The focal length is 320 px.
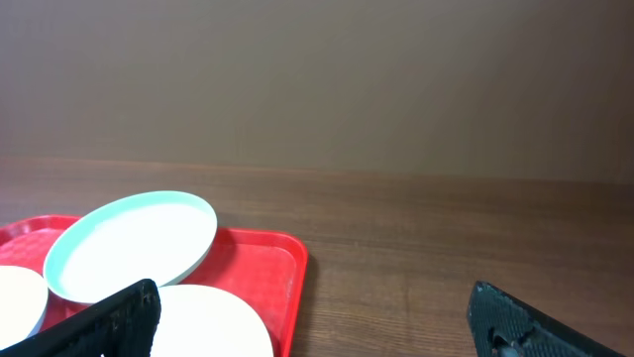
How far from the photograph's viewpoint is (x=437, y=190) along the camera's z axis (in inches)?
21.83

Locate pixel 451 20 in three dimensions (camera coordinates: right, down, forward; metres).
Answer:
(0.211, -0.241, 0.490)

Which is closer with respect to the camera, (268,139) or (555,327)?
(555,327)

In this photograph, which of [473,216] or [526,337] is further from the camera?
[473,216]

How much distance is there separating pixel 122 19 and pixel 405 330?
0.63 meters

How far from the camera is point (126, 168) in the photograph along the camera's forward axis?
2.090 ft

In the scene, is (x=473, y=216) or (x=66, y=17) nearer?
(x=473, y=216)

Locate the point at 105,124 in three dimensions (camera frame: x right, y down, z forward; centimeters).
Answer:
(-41.7, -10.6, 63.8)

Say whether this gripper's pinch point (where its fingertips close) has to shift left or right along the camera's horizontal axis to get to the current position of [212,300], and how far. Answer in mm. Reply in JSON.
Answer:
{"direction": "left", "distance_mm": 98}

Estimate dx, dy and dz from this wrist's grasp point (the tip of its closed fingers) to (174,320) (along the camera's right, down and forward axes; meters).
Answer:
(-0.131, 0.100, 0.205)

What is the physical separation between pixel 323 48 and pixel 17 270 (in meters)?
0.49

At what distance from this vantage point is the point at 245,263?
1.249 ft

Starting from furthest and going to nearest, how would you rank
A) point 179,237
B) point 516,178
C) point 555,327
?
point 516,178 > point 179,237 > point 555,327

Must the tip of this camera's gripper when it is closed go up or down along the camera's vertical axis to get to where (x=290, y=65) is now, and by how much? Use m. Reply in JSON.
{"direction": "up", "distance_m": 0.225}

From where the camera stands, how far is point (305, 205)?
0.51 meters

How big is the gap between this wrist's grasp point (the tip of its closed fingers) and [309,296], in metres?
0.26

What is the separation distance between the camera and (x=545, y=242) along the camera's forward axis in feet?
1.39

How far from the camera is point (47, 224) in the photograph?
17.26 inches

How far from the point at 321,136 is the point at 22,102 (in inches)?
23.85

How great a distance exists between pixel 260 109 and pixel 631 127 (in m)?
0.63

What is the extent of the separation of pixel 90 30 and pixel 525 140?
31.00 inches

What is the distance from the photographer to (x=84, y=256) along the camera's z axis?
1.239ft

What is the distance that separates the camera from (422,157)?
59.6 cm

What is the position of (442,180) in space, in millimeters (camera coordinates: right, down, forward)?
(234, 7, 587)

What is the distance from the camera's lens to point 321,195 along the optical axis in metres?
0.53

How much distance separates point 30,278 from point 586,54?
0.79 m

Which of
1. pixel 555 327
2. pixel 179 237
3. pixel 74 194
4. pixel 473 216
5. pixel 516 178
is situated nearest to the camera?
pixel 555 327
